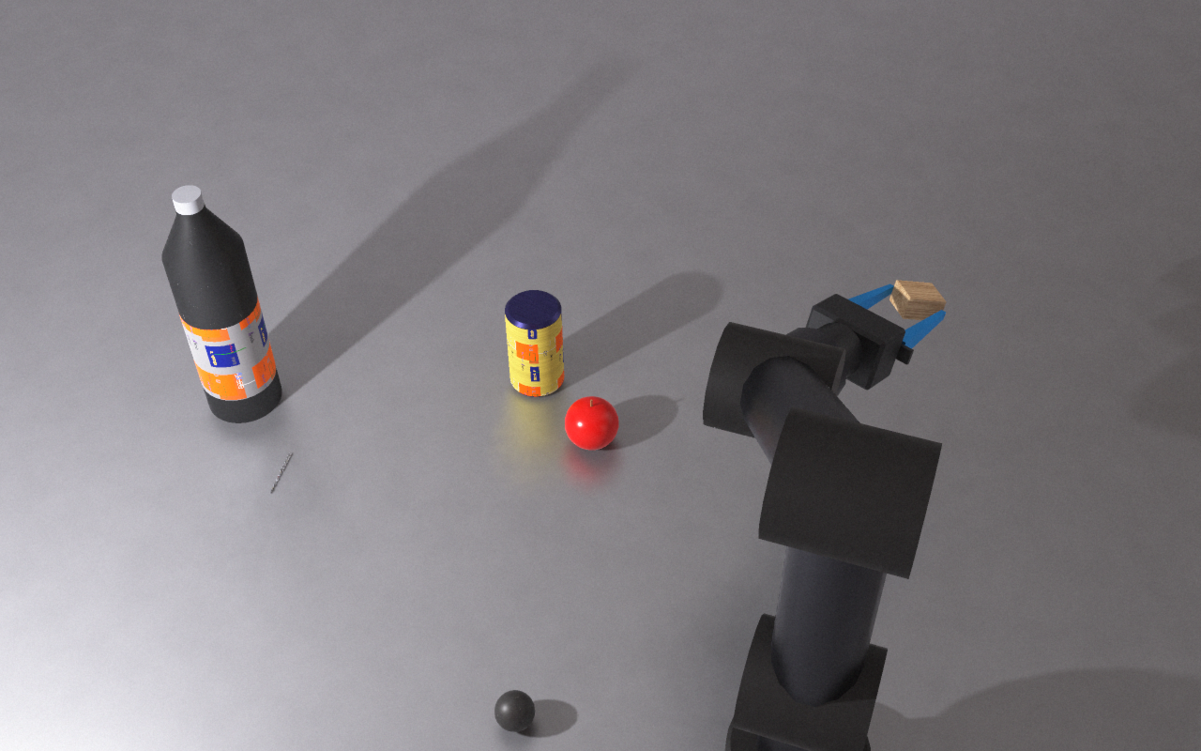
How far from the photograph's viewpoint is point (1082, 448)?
61.92 inches

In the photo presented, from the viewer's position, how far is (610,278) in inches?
70.15

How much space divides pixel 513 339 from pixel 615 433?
0.161 meters

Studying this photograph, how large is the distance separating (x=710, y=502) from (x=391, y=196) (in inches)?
27.13

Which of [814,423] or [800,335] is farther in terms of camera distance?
[800,335]

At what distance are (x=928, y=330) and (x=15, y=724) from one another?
1.021 m

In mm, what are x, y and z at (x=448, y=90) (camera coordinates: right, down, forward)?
(-234, -437, 2080)

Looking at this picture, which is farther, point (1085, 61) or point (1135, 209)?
point (1085, 61)

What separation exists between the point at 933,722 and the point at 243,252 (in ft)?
2.855

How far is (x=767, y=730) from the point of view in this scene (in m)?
1.173

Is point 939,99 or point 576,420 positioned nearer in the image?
point 576,420

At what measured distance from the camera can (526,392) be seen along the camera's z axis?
1.628m

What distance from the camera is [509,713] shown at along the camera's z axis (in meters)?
1.302

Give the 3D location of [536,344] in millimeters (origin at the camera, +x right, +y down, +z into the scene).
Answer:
(-74, -36, 1566)

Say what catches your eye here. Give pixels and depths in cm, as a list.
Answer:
- block [916, 299]: 149.2 cm
- can [535, 343]: 156.5 cm

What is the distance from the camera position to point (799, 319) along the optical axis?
67.91 inches

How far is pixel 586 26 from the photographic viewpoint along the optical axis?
7.220ft

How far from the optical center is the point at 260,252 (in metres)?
1.823
